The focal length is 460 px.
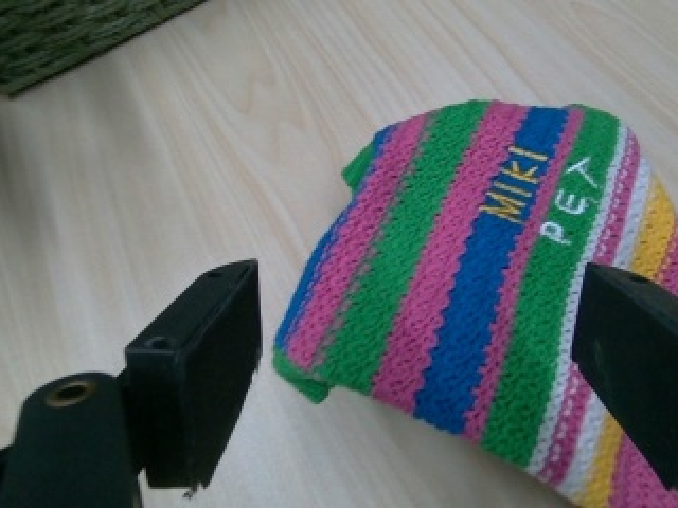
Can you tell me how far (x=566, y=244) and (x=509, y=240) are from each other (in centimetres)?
1.7

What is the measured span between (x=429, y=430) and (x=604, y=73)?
0.618 ft

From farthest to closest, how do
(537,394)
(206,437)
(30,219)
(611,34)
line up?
1. (30,219)
2. (611,34)
3. (537,394)
4. (206,437)

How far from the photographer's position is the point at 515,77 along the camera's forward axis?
0.745 feet

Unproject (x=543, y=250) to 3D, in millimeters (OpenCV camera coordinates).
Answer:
(63, -1, 137)

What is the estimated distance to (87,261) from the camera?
24.5 cm

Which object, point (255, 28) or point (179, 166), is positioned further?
point (255, 28)

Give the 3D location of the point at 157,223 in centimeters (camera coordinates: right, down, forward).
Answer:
(-9.3, -1.6, 24.5)

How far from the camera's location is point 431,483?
0.165 m

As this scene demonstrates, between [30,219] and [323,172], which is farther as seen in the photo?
[30,219]

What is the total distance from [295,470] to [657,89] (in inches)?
9.21

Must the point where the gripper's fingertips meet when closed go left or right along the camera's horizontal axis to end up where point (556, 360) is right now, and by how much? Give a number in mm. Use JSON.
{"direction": "right", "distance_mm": 43}

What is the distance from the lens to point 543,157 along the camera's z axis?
0.153 metres

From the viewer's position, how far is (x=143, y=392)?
0.066 meters

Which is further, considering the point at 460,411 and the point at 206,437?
the point at 460,411

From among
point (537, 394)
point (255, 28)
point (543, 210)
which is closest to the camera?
point (537, 394)

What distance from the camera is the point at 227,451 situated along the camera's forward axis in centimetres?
18.8

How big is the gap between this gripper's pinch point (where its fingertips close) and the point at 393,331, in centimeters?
2.4

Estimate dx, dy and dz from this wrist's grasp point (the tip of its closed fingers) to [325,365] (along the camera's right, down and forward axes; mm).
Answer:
(-21, 22, 17)

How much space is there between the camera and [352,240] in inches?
5.83

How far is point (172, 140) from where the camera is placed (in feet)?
0.871

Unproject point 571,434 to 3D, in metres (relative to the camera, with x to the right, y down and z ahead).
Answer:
(0.061, 0.048, 0.116)

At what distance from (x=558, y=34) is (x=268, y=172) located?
0.167 m

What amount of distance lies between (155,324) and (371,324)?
72 mm

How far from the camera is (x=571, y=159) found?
0.150m

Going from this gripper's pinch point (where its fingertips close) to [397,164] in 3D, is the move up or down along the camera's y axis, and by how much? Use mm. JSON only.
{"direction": "up", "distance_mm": 40}

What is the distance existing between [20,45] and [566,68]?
0.314m
